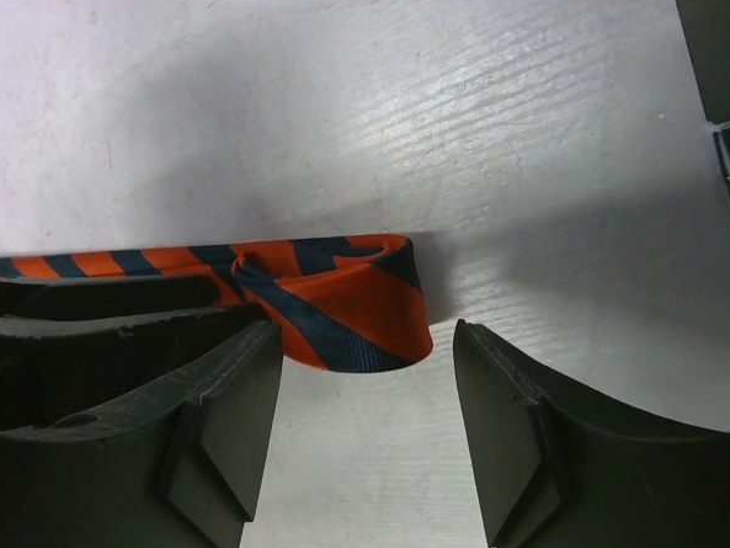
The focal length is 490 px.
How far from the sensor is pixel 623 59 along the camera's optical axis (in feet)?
0.44

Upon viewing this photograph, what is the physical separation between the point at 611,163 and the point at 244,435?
0.417 ft

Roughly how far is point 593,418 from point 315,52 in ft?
0.50

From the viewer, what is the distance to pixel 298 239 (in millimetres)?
202

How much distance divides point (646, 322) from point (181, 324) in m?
0.15

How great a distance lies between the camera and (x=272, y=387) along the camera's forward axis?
5.65 inches

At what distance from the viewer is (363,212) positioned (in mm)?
185

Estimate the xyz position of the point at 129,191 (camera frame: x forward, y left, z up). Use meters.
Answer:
(0.239, 0.116, 0.041)

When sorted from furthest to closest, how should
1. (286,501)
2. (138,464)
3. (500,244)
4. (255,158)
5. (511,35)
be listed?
(286,501) > (255,158) > (500,244) > (511,35) > (138,464)

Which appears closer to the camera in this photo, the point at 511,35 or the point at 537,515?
the point at 537,515

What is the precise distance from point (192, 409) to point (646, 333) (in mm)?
139

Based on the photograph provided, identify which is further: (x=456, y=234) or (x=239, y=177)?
(x=239, y=177)

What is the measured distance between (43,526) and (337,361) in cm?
11.3

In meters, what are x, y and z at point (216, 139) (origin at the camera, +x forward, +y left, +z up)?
(0.205, 0.063, 0.057)

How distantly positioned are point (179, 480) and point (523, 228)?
5.01 inches

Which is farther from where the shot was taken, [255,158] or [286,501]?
[286,501]

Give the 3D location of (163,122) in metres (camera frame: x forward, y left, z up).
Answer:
(0.216, 0.091, 0.068)

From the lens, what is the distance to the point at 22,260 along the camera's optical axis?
0.970ft

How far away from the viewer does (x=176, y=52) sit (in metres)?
0.20

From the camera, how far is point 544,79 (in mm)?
144

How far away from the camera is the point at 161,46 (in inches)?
7.97

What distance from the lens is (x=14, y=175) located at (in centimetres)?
27.7

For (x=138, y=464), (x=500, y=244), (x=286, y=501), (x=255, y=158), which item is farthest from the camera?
(x=286, y=501)
